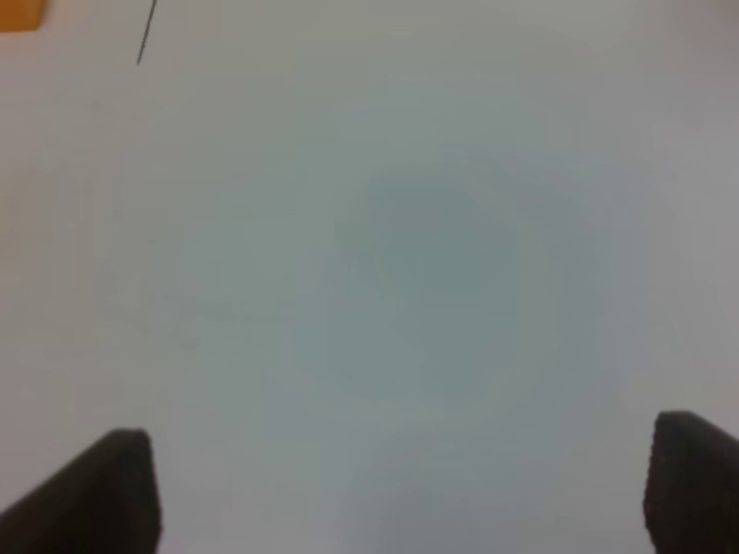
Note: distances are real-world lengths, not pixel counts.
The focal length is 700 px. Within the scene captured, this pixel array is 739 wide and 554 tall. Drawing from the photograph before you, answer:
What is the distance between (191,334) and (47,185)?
0.158 meters

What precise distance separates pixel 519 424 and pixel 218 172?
0.837ft

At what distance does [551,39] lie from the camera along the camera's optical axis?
0.558 metres

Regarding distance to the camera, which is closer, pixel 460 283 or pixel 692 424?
pixel 692 424

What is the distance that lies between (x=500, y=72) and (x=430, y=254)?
18.4cm

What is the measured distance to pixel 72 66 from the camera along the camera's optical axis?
1.758ft

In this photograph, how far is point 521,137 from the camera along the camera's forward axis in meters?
0.494

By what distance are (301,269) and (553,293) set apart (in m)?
0.152

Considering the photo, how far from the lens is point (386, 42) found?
55.5 centimetres

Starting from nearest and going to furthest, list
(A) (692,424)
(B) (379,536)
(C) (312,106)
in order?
1. (A) (692,424)
2. (B) (379,536)
3. (C) (312,106)

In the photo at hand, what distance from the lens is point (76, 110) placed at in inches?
20.01

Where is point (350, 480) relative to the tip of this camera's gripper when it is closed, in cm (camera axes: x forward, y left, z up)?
(23.3, 1.3, -7.2)

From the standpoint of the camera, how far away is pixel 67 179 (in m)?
0.470

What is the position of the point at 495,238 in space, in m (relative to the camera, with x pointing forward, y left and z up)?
(0.442, -0.078, 0.025)

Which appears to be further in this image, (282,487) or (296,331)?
(296,331)

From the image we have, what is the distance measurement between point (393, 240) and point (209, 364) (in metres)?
0.135

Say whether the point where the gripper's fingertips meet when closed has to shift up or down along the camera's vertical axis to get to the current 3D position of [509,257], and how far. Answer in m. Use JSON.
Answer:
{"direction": "up", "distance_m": 0.042}

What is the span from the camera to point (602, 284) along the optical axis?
42.2cm

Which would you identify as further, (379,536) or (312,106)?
(312,106)

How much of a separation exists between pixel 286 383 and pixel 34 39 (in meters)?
0.368

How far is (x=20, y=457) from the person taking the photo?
1.178ft

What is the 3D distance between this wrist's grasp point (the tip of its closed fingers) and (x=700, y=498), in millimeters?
48

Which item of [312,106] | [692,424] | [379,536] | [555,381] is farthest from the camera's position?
[312,106]

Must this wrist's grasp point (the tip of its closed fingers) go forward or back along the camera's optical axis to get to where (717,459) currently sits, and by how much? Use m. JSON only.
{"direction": "back", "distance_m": 0.021}

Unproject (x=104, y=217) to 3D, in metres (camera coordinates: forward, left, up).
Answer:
(0.451, 0.170, 0.039)

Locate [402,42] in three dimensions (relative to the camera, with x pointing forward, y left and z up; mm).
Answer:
(555, -24, 185)

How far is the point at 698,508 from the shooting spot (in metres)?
0.105
